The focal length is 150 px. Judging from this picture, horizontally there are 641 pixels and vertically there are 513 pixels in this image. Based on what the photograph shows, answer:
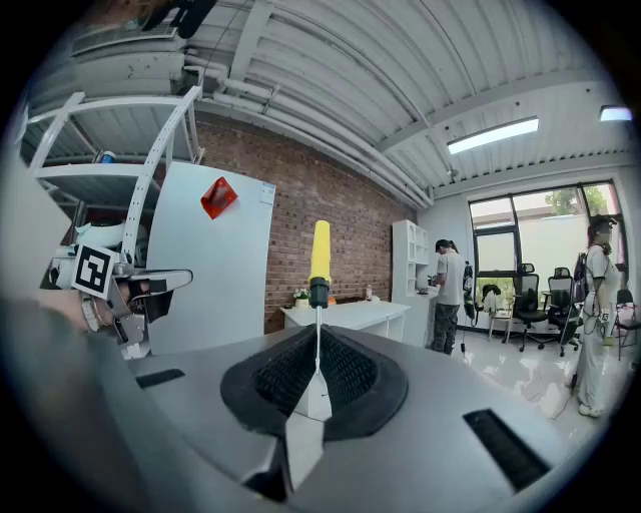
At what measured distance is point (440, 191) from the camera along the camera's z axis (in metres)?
2.472

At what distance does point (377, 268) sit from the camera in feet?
6.868

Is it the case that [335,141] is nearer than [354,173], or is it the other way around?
[335,141]

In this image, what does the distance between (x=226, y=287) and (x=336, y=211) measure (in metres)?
1.442

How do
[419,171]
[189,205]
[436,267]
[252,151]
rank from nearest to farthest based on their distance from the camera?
[189,205] < [252,151] < [419,171] < [436,267]

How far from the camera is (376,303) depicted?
165.7cm

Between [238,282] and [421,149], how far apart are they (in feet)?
8.951

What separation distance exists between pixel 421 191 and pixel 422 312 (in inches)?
77.98

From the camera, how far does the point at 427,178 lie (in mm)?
2332

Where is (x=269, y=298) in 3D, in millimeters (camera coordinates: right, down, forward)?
(-427, 389, 1281)

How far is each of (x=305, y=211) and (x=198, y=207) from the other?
42.86 inches

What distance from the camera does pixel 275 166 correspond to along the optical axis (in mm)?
1354

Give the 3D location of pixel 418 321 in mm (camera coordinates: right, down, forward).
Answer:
(1383, 924, 1766)

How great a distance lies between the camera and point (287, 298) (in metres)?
1.371

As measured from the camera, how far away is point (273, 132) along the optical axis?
4.401 ft

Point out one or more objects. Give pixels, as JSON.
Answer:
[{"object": "screwdriver", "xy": [318, 264]}]

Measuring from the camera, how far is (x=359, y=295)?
73.83 inches

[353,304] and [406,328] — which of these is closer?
[353,304]
